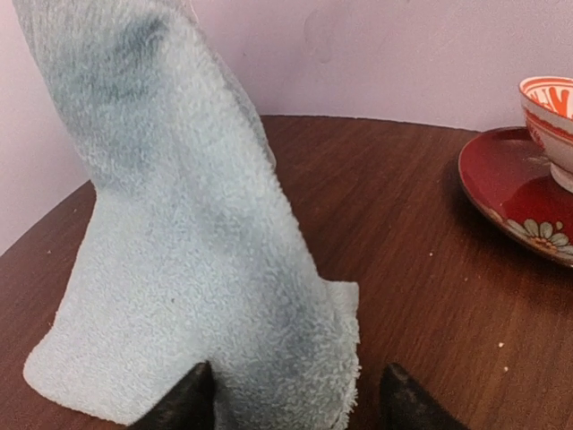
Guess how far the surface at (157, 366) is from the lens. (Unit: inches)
Around 4.6 inches.

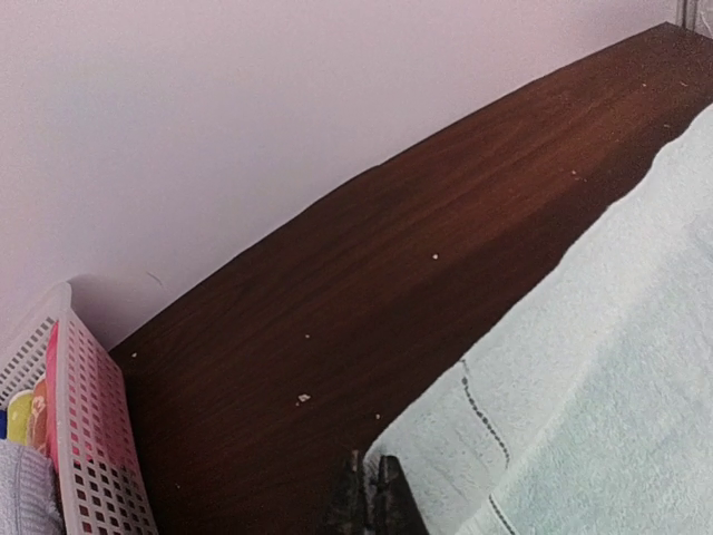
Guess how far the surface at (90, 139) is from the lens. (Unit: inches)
Around 9.0 inches.

